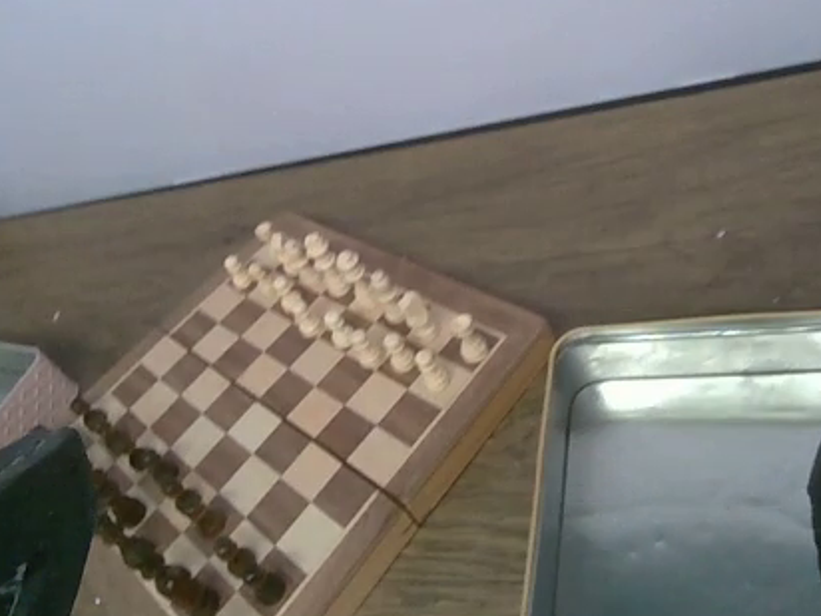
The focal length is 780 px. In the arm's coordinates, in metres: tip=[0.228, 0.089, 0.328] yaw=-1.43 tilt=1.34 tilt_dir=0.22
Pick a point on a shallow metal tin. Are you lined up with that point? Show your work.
Shallow metal tin: at (672, 553)
Where the gripper would land if it went straight down: below the image
Gap right in the image ≈ 0.011 m
Gap up in the image ≈ 0.139 m
Image right, in the arm's axes = (cos(yaw), sin(yaw)) = (cos(-1.43), sin(-1.43)) = (0.140, -0.990)
Image up, in the arm's axes = (-sin(yaw), cos(yaw)) = (0.990, 0.140)
Move = gap right × image right + gap up × image up = 0.011 × (0.140, -0.990) + 0.139 × (0.990, 0.140) = (0.139, 0.009) m
Target = tip + move = (0.228, 0.089) + (0.139, 0.009) = (0.367, 0.098) m
Distance to move = √(0.139² + 0.009²) = 0.139 m
Lined up (within 0.02 m)? 0.139 ≥ 0.02, so no
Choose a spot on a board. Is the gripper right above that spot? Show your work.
Board: at (323, 453)
Where the gripper would land if it went straight down: below the image
Gap right in the image ≈ -0.179 m
Gap up in the image ≈ 0.216 m
Image right, in the arm's axes = (cos(yaw), sin(yaw)) = (cos(-1.43), sin(-1.43)) = (0.140, -0.990)
Image up, in the arm's axes = (-sin(yaw), cos(yaw)) = (0.990, 0.140)
Move = gap right × image right + gap up × image up = -0.179 × (0.140, -0.990) + 0.216 × (0.990, 0.140) = (0.189, 0.207) m
Target = tip + move = (0.228, 0.089) + (0.189, 0.207) = (0.417, 0.296) m
Distance to move = √(0.189² + 0.207²) = 0.280 m
Lined up (within 0.02 m)? 0.280 ≥ 0.02, so no
